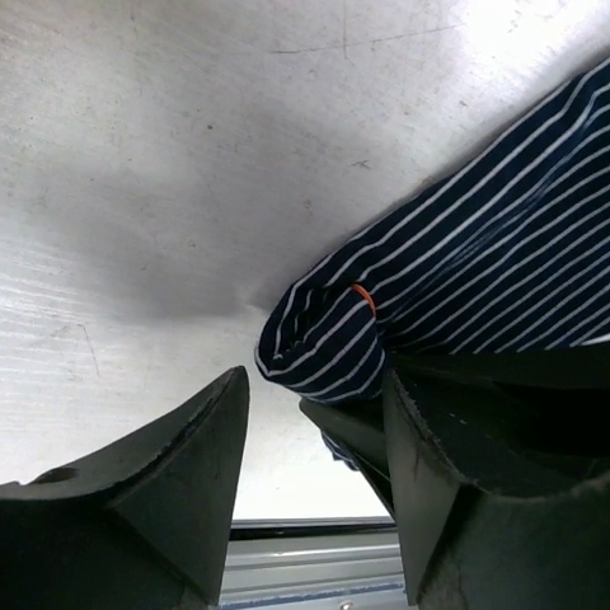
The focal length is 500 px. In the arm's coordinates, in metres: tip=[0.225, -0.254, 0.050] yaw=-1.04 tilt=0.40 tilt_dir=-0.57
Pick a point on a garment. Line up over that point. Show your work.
Garment: pixel (590, 225)
Where the gripper would land: (300, 336)
Error right in the image ≈ 0.114 m
Error up in the image ≈ 0.013 m
Image right, in the arm's axes = (cos(yaw), sin(yaw)) = (cos(-1.04), sin(-1.04)) = (0.506, -0.862)
Image up, in the arm's axes = (-sin(yaw), cos(yaw)) = (0.862, 0.506)
Move = error right * image right + error up * image up = 0.114 * (0.506, -0.862) + 0.013 * (0.862, 0.506) = (0.069, -0.092) m
Goal = tip + move = (0.225, -0.254) + (0.069, -0.092) = (0.294, -0.346) m
Distance to move = sqrt(0.069^2 + (-0.092)^2) = 0.115 m
Lined up to begin with (within 0.02 m)? 0.115 >= 0.02, so no
